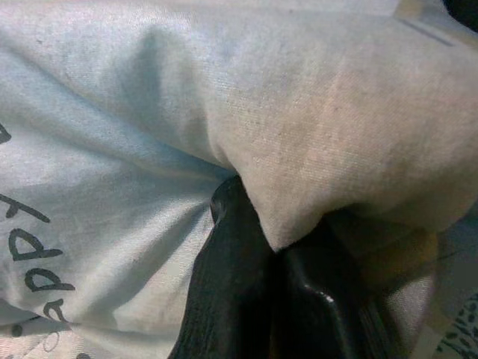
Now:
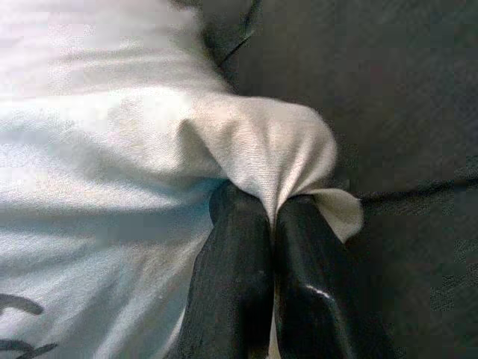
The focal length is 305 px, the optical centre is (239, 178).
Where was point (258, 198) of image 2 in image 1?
moved
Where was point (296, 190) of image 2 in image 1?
moved
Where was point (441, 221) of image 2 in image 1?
out of view
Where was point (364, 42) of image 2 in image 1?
out of view
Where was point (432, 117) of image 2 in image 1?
out of view
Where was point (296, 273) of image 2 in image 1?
on the gripper
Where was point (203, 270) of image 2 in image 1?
on the gripper
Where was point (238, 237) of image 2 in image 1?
on the gripper
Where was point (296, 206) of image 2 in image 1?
on the gripper
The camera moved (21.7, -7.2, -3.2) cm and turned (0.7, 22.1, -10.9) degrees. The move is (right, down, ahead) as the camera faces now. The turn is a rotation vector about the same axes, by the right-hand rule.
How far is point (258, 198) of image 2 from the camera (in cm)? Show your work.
In image 1: it moved, so can't triangulate
Depth ≈ 8.0 cm
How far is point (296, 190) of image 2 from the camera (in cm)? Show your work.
In image 1: it moved, so can't triangulate
Depth ≈ 8.2 cm
